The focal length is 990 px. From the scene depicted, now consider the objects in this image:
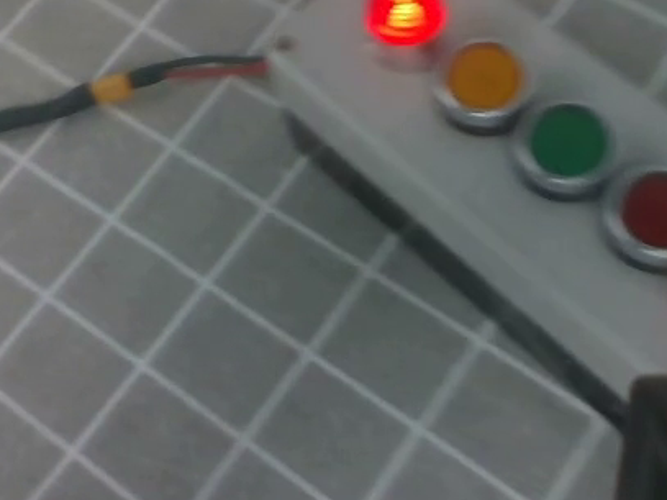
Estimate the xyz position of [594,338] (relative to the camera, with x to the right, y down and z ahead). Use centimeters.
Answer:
(7.6, 2.6, 29.1)

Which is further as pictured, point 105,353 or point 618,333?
point 105,353

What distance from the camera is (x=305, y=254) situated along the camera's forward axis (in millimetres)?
376

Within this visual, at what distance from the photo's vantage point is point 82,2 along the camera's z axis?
1.429 feet

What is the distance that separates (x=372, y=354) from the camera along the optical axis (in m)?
0.357

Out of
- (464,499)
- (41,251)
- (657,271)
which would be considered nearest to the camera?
(657,271)

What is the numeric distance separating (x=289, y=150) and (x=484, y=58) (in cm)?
10.6

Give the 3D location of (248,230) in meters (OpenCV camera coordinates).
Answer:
(-0.033, -0.008, 0.382)

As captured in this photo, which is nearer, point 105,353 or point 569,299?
point 569,299

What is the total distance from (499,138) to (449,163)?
0.017 metres

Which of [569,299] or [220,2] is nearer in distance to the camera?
[569,299]

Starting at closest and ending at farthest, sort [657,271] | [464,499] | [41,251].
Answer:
[657,271]
[464,499]
[41,251]

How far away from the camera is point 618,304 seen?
287mm

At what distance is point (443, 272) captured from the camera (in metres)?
0.362

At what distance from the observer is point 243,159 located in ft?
1.297

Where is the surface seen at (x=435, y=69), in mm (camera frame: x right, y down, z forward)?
(33, -59, 324)

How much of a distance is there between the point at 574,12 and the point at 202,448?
0.227 metres

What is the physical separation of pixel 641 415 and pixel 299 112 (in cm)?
26.4

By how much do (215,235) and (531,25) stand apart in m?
0.141

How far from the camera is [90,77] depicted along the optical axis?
0.420 metres

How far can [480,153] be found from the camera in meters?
0.311

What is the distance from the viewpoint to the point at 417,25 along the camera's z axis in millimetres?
316
